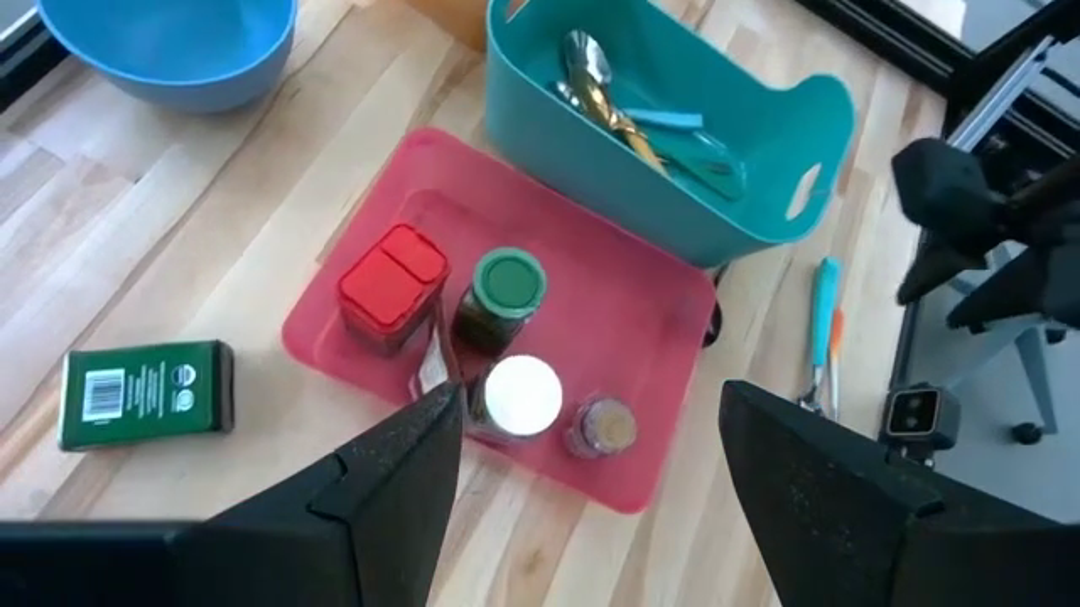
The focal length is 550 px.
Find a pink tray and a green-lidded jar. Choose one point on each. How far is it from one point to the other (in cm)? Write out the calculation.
Pink tray: pixel (620, 321), depth ≈ 45.4 cm
Green-lidded jar: pixel (503, 294), depth ≈ 31.8 cm
Offset across the image ≈ 8.8 cm
Depth offset = 45.4 - 31.8 = 13.6 cm
Distance = sqrt(offset across the image^2 + depth offset^2) = sqrt(8.8^2 + 13.6^2) = 16.2 cm
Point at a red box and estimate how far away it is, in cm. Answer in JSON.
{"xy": [392, 285], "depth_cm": 32.8}
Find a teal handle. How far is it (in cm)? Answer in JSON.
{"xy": [827, 285], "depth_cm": 51.0}
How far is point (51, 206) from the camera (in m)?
0.37
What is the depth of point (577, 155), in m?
0.40
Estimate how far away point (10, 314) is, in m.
0.34
